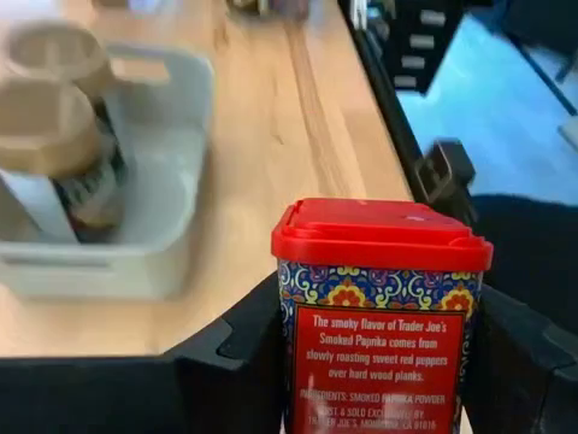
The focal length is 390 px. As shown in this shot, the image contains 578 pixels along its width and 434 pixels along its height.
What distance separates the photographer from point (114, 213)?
0.29 m

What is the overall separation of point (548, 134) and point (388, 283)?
1932 mm

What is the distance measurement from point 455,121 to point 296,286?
66.97 inches

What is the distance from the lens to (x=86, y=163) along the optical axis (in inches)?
9.31

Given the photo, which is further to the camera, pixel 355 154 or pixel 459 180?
pixel 355 154

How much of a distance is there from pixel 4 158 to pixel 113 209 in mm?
78

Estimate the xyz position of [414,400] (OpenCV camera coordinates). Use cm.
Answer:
(2.4, 3.6, 7.3)

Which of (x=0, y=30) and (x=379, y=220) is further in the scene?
(x=0, y=30)

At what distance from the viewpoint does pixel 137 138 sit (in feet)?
1.21

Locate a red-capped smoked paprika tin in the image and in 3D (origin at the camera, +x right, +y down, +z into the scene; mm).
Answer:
(378, 316), at (17, 19, 72)

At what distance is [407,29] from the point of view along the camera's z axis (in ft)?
2.18

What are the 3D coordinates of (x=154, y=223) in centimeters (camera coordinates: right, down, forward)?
(-10.7, 0.5, 32.2)

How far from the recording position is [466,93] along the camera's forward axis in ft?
5.59

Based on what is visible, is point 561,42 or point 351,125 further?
point 561,42

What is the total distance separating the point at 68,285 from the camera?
0.26 meters

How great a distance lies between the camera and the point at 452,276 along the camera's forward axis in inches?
2.72

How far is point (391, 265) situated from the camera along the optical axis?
7.0 centimetres

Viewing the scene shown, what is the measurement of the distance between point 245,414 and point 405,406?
0.104 feet
